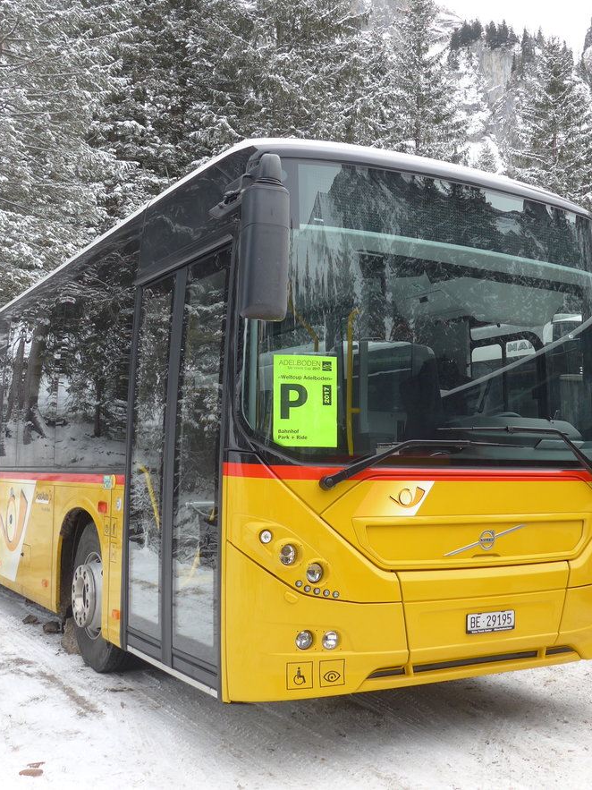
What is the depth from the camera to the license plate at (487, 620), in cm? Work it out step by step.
Edge pixels: (465, 625), (515, 619)
Physical size parallel to the image plane ~ 24.4 cm
Size in the image = sqrt((515 - 465)**2 + (625 - 619)**2) = 50 px
Focal length ~ 900 px
Depth = focal length * physical size / size in the image = 900 * 24.4 / 50 = 439.2 cm
